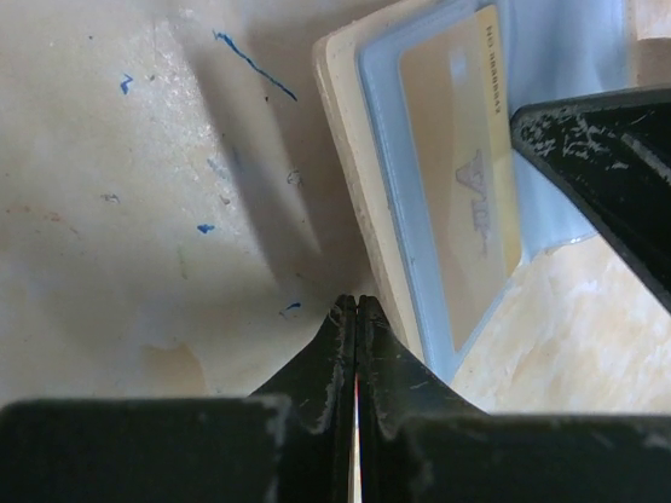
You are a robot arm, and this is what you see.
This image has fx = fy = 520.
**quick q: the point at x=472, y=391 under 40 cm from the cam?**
Yes

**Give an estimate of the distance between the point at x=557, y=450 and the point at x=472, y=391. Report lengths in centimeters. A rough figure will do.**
18

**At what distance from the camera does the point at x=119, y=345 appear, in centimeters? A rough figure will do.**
12

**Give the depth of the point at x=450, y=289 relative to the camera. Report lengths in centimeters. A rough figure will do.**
16

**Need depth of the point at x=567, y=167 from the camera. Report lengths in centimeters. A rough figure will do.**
15

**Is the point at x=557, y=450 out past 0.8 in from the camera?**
Yes

